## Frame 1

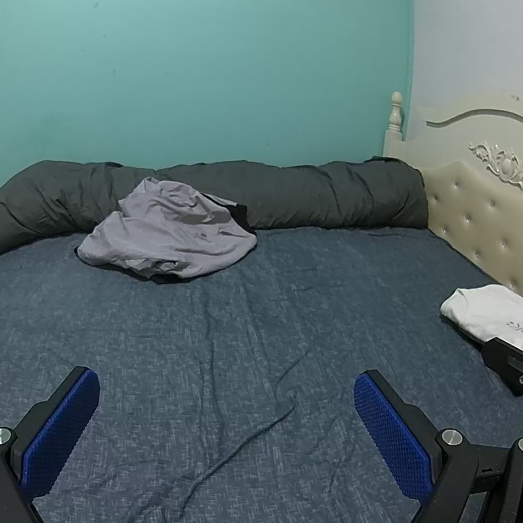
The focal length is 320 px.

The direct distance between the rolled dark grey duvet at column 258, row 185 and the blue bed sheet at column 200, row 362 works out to 76cm.
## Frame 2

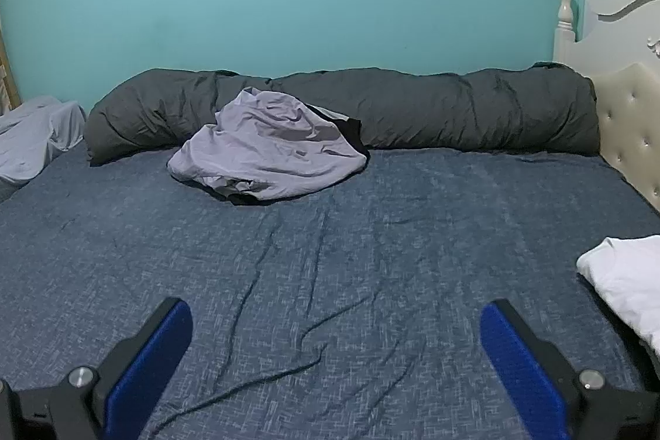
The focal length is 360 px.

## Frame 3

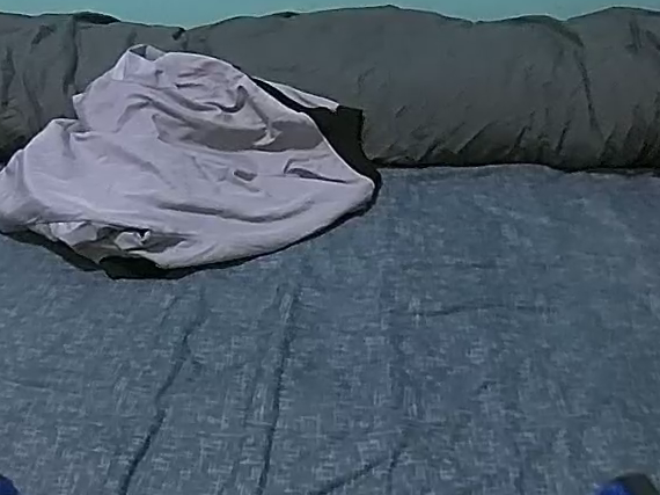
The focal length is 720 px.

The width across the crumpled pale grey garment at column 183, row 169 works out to 46cm.
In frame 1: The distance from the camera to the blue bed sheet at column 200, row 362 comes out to 58cm.
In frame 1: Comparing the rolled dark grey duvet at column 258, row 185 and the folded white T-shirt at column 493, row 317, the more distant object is the rolled dark grey duvet.
